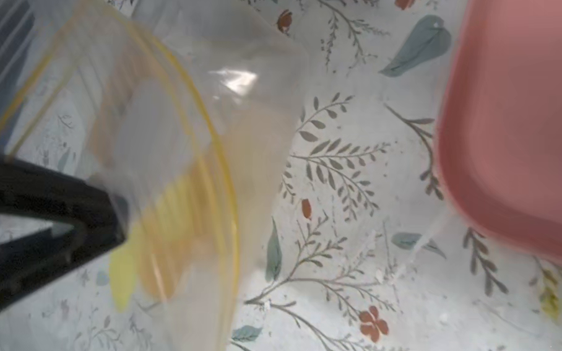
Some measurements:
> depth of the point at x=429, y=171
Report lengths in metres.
Approximately 0.162 m
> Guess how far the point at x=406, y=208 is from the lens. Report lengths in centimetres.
Approximately 16.7 cm
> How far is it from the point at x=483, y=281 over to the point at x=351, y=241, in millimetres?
Approximately 60 mm
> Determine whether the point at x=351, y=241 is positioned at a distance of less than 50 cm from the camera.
Yes
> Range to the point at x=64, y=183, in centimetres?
Approximately 12.2 cm
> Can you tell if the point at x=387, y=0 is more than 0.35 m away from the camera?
No
